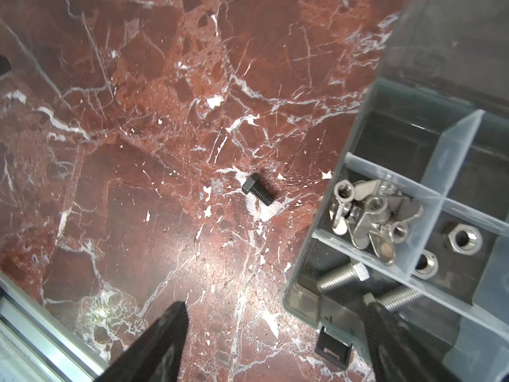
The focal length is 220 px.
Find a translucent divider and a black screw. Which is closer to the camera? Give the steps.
Translucent divider: pixel (455, 139), depth ~ 17.5 cm
Black screw: pixel (252, 187), depth ~ 23.3 cm
Compare the depths: 17.5 < 23.3
Answer: translucent divider
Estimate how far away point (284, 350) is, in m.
0.23
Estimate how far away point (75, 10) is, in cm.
33.3
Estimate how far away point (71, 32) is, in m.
0.33
